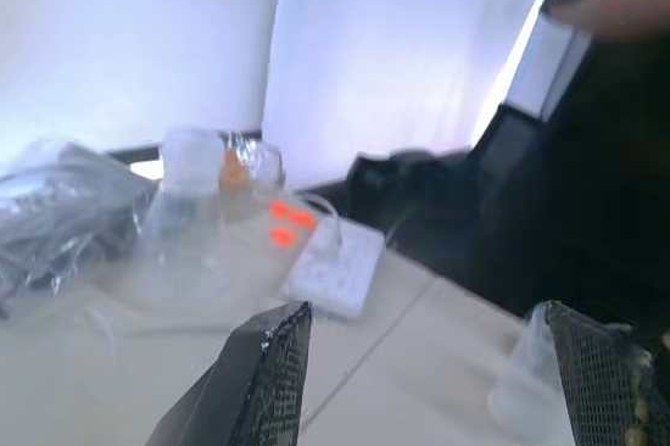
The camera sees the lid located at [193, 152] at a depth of 0.436 meters.
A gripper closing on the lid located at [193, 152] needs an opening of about 0.052 meters.
